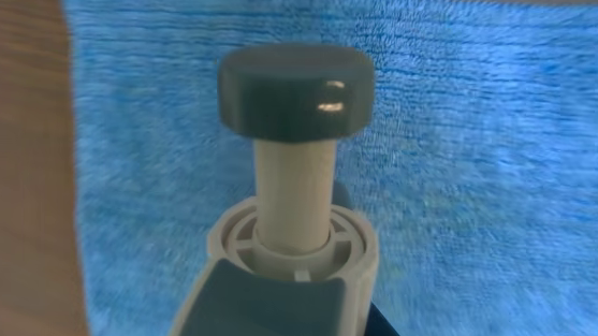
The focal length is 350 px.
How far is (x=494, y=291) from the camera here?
183mm

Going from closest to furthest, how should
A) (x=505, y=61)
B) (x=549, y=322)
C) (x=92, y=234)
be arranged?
(x=505, y=61), (x=549, y=322), (x=92, y=234)

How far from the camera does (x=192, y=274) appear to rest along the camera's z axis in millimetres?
209

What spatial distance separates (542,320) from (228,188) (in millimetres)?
177

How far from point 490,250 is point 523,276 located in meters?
0.021

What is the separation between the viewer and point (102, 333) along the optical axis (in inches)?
9.10

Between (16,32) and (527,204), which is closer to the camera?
(527,204)

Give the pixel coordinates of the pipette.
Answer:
(294, 172)

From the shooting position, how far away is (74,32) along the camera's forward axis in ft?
0.615

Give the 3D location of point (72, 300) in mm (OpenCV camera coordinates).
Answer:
(-157, 92, 230)

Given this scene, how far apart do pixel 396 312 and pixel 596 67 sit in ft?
0.481

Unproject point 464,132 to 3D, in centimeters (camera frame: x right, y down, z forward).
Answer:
(7.7, -1.7, 16.8)

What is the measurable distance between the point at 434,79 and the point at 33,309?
302 millimetres

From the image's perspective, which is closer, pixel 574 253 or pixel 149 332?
pixel 574 253

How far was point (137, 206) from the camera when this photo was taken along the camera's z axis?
0.205 meters

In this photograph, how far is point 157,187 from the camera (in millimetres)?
200

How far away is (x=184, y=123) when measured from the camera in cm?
18.9

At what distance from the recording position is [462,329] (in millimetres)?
190
